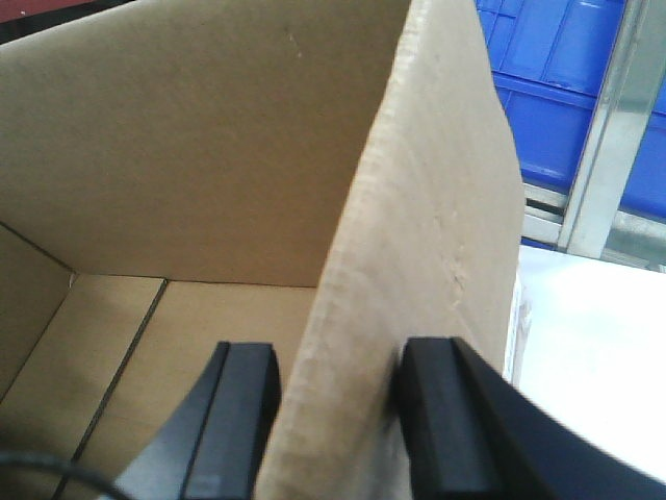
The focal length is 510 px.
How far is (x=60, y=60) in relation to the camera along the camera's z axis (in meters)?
0.232

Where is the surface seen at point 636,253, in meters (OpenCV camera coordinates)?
(0.480, 0.035, 0.819)

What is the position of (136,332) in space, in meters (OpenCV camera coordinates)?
(-0.153, 0.080, 0.406)

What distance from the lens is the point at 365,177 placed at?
0.339 feet

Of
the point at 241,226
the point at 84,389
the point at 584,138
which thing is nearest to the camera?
the point at 241,226

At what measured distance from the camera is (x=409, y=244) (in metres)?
0.115

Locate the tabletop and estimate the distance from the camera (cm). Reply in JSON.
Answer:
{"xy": [594, 365], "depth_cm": 62.8}

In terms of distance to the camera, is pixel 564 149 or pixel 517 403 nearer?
pixel 517 403

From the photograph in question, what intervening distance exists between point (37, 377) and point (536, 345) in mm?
549

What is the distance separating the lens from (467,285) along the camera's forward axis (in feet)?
0.559

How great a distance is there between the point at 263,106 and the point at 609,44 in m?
0.664

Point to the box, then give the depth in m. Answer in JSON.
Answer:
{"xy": [209, 156], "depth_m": 0.258}

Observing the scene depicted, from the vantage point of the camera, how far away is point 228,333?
382 millimetres

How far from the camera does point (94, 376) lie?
0.395 meters

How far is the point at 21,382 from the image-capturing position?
41.2 centimetres

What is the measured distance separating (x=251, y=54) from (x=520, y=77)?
0.680m

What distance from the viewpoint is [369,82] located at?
0.182 m

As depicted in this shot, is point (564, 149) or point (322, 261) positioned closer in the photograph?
point (322, 261)
